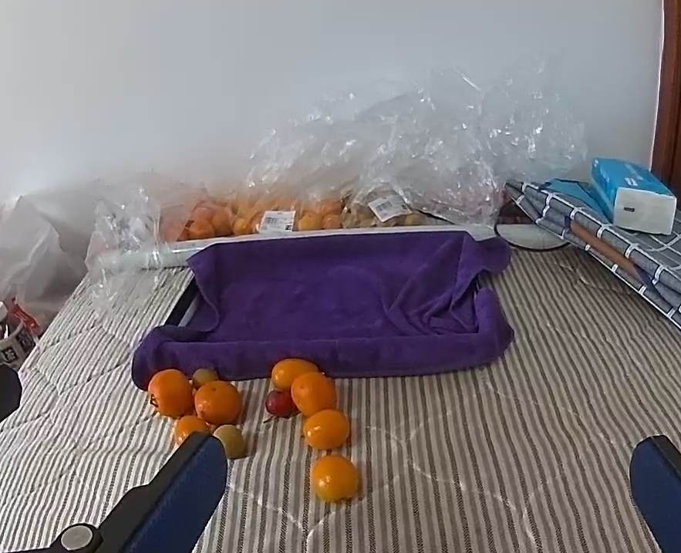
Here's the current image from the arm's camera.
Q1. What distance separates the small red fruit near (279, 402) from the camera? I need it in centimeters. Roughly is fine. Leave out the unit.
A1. 39

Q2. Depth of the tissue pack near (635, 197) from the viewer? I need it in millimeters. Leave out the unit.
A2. 506

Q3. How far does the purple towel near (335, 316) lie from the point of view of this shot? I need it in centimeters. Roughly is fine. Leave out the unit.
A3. 50

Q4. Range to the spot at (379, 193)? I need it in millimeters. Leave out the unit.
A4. 649

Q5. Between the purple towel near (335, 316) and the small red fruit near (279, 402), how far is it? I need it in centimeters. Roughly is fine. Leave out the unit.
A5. 14

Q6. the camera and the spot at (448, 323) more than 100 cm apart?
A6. no

